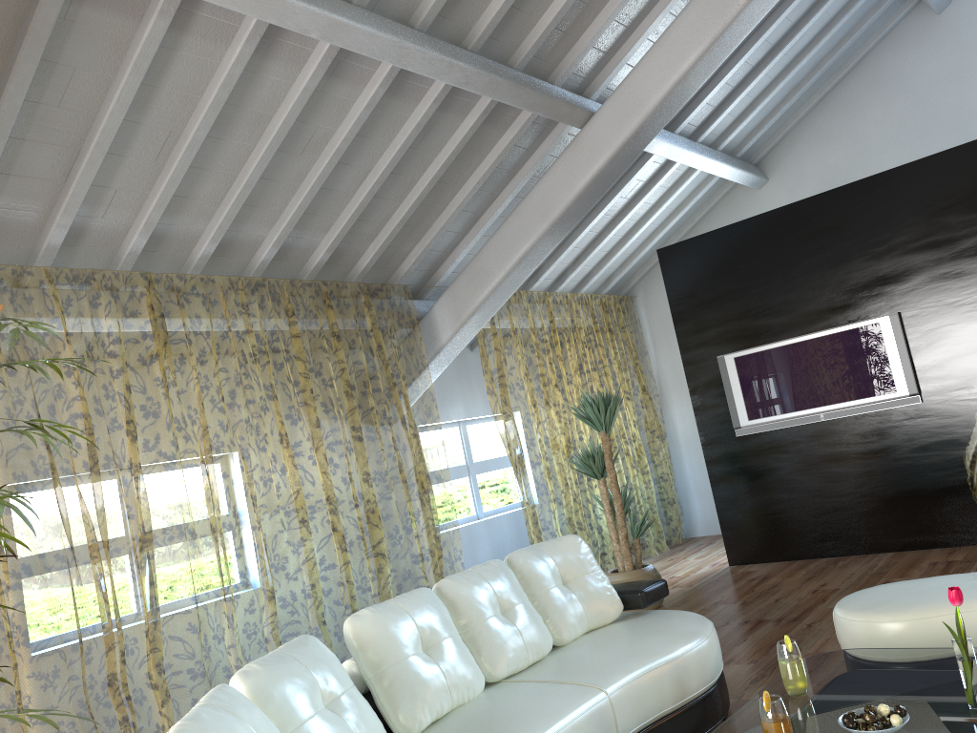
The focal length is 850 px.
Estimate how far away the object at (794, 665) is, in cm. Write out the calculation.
Edges: (785, 635), (799, 696)
Real span ≈ 19.4 cm
Apparent span = sqrt((799 - 785)^2 + (696 - 635)^2) = 63 px
Distance = focal length * real span / apparent span = 850 * 19.4 / 63 = 261.7 cm
